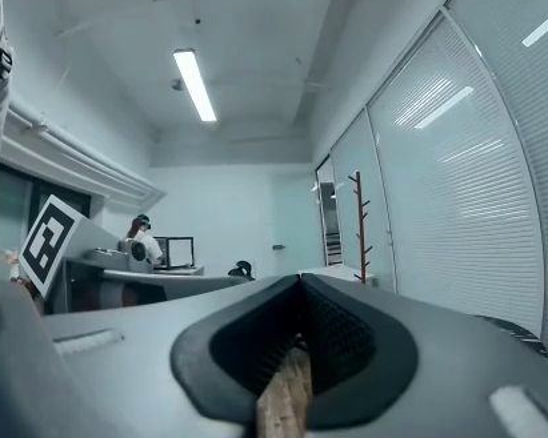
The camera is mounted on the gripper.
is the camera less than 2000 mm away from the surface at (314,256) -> No.
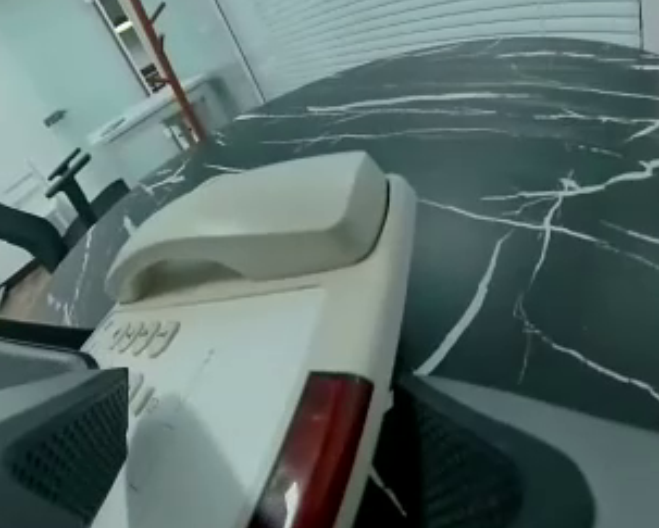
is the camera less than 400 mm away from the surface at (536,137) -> Yes.
